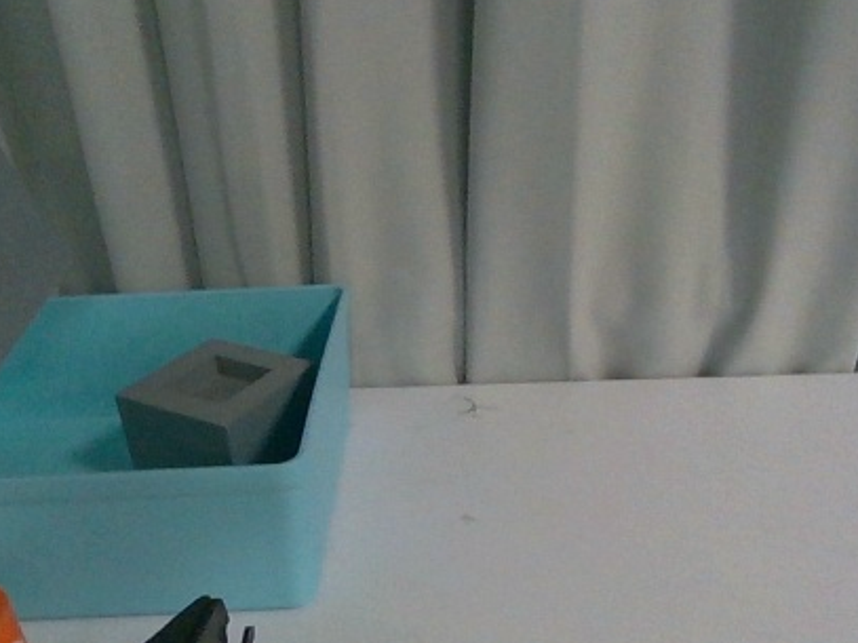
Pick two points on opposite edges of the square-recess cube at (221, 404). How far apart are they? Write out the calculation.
Real span ≈ 10.5 cm
Endpoints: (119, 404), (291, 404)
Apparent span = 291 − 119 = 172 px
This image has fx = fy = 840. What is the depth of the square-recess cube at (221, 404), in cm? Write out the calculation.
Distance from the camera = focal length × real span / apparent span = 840 × 10.5 / 172 = 51.3 cm
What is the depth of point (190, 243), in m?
0.634
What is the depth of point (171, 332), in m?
0.624
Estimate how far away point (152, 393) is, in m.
0.514
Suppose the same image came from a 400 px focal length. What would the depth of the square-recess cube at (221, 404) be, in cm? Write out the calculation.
Distance from the camera = focal length × real span / apparent span = 400 × 10.5 / 172 = 24.4 cm
